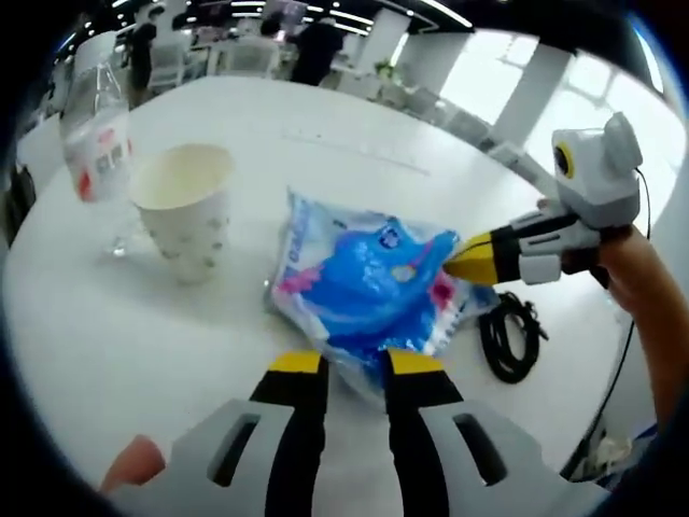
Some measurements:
the spot at pixel (496, 349) vs the spot at pixel (239, 107) nearer: the spot at pixel (496, 349)
the spot at pixel (521, 344) camera range: 20.6 centimeters
estimated depth of the spot at pixel (259, 312): 14.6 centimeters
range to the spot at pixel (284, 319): 15.0 centimeters
